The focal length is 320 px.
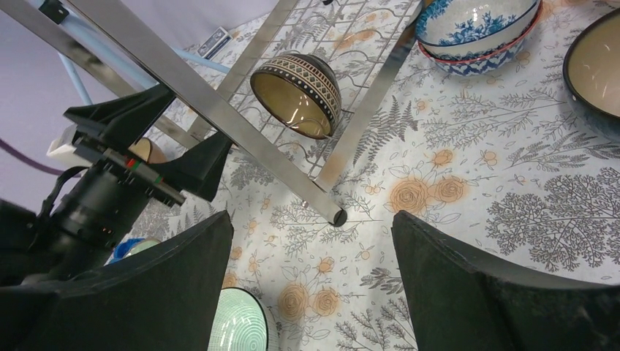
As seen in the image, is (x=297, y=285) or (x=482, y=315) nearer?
(x=482, y=315)

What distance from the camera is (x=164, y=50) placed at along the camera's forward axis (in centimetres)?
19.0

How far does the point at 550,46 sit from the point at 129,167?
43.2 cm

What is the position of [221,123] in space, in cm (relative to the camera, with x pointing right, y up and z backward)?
(-6.7, 4.0, -23.1)

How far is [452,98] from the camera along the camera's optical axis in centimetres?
36.8

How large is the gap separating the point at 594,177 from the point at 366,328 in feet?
0.78

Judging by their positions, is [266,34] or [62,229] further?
[266,34]

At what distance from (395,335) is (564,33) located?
1.175ft

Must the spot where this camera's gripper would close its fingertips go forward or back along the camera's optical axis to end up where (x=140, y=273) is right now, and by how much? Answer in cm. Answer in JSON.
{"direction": "back", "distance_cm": 7.2}

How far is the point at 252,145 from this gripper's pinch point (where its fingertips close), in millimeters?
124

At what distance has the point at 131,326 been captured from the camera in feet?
0.23

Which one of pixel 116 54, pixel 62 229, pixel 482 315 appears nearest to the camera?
pixel 482 315

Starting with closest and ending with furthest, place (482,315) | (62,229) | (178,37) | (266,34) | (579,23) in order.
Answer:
(482,315), (62,229), (579,23), (266,34), (178,37)

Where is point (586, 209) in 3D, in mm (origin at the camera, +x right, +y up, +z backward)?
(222, -25, -255)

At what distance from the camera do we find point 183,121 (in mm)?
685

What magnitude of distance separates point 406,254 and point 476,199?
21.3 centimetres

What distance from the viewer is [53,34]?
11.86 inches

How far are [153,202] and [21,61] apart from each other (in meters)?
0.45

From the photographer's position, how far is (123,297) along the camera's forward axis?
0.217ft

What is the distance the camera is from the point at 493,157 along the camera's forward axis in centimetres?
31.2

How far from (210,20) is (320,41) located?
0.37 m

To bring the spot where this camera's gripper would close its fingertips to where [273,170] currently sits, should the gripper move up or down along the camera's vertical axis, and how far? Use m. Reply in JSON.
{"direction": "up", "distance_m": 0.026}

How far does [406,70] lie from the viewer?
0.42 metres

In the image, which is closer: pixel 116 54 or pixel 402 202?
pixel 402 202

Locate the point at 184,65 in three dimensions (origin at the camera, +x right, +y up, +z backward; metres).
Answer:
(-0.082, 0.072, -0.200)

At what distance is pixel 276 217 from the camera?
42.0 centimetres

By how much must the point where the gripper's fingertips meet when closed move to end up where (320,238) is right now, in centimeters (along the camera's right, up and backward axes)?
(1.0, -5.1, -22.1)
